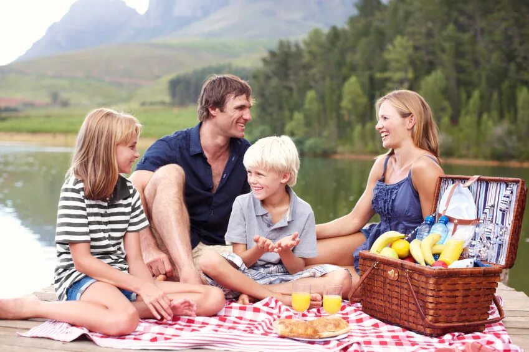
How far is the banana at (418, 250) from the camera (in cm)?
267.0
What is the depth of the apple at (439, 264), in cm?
255.1
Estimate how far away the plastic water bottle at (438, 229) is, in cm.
283.6
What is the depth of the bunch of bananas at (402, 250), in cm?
273.6
